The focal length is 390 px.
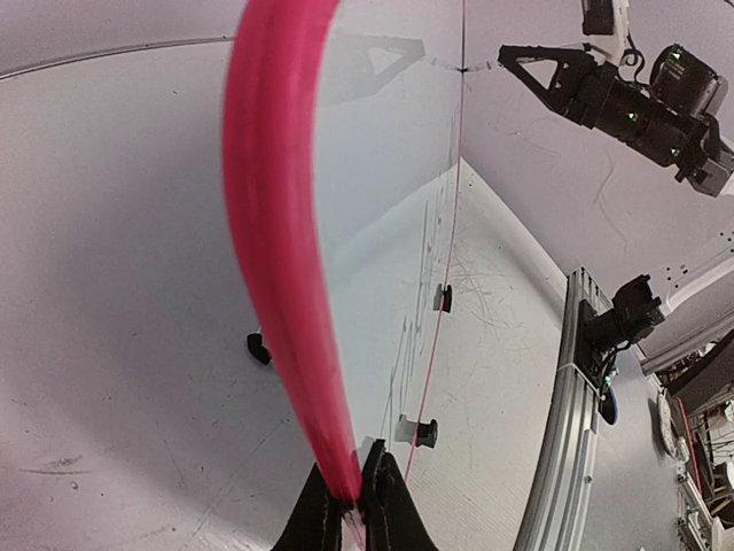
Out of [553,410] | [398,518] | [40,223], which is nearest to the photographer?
[398,518]

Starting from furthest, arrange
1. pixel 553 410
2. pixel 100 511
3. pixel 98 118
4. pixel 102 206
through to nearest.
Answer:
pixel 553 410 → pixel 98 118 → pixel 102 206 → pixel 100 511

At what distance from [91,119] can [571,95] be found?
0.457 meters

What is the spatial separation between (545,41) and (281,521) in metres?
0.791

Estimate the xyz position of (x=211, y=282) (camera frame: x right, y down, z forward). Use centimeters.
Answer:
(-11.5, 1.1, 29.4)

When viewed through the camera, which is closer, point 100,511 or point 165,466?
point 100,511

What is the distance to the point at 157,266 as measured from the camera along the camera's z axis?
27.4 cm

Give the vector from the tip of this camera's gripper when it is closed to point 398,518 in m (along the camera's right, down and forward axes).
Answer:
(0.007, -0.005, -0.031)

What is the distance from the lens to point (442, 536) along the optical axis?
0.883 ft

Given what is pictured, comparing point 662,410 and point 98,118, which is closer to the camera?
point 98,118

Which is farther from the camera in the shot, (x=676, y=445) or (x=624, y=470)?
(x=676, y=445)

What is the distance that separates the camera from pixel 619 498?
424 millimetres

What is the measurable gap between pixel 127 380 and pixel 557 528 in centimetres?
44.1

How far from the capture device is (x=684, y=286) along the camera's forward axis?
450 millimetres

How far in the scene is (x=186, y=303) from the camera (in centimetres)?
27.3

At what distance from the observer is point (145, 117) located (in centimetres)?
34.3

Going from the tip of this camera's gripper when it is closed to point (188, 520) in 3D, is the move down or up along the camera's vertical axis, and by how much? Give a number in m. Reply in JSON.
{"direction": "down", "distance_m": 0.103}

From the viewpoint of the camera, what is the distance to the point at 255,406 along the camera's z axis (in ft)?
0.853

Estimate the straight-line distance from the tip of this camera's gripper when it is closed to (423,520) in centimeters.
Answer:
24.4

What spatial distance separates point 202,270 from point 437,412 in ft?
0.805

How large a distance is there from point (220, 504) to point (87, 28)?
0.510 meters

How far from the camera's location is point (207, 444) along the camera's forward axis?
0.740ft

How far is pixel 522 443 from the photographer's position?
38.6cm

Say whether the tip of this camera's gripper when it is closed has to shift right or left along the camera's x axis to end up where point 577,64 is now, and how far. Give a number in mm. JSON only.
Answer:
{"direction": "right", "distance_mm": 199}

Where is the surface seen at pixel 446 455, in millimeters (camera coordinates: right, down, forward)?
(82, 171, 324)

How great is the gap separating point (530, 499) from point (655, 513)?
0.414m

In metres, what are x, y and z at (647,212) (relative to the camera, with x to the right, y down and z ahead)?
(0.563, -0.108, 0.609)
